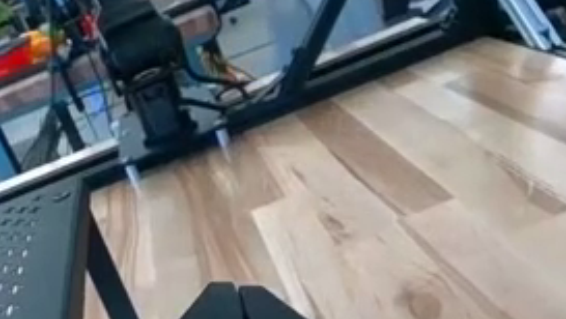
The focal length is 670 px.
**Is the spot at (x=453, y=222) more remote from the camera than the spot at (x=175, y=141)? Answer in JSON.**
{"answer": false}

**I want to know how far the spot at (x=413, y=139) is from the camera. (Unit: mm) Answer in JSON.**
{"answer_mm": 596}

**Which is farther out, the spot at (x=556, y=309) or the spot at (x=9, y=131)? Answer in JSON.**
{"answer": "spot at (x=9, y=131)"}

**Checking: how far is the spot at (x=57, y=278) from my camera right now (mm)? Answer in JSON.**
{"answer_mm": 231}

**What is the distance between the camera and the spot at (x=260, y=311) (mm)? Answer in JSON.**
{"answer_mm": 93}

